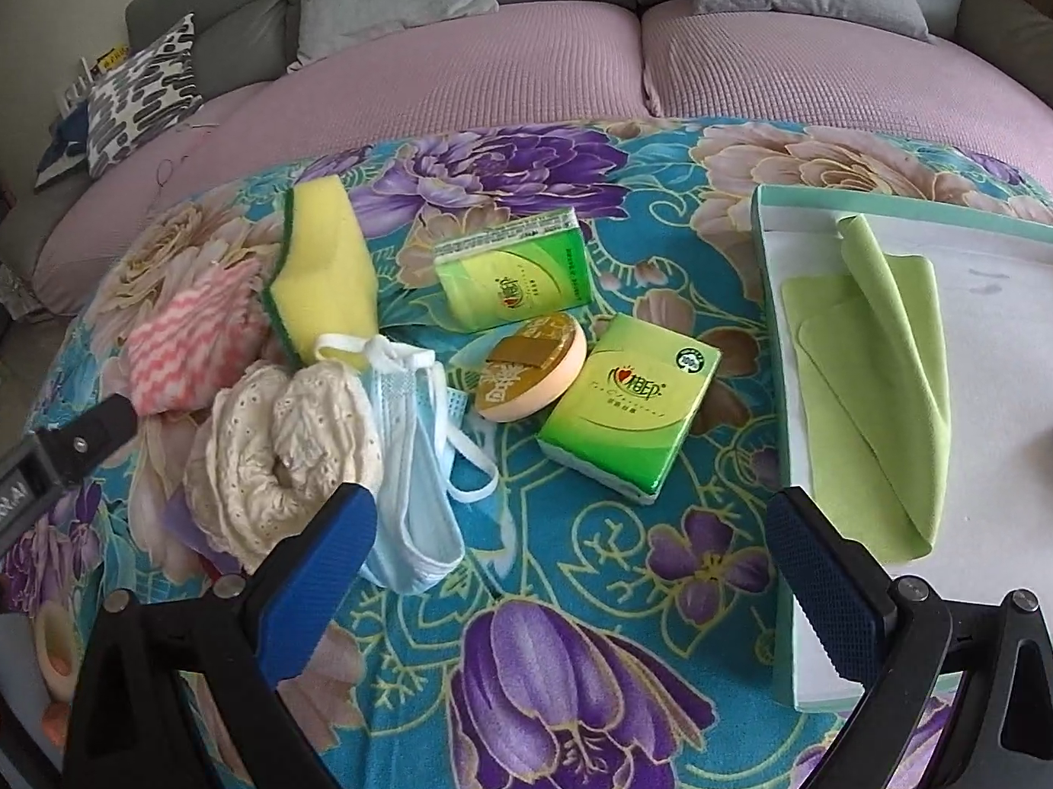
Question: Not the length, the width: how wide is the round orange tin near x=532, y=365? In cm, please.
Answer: 5.1 cm.

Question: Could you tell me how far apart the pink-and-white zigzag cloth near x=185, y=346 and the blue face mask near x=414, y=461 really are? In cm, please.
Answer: 19.8 cm.

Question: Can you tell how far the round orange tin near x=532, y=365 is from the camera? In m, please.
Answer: 0.171 m.

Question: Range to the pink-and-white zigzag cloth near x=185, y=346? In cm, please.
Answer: 21.5 cm.

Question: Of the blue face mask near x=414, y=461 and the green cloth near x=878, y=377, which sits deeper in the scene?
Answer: The green cloth.

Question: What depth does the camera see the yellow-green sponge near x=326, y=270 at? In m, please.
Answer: 0.155 m.

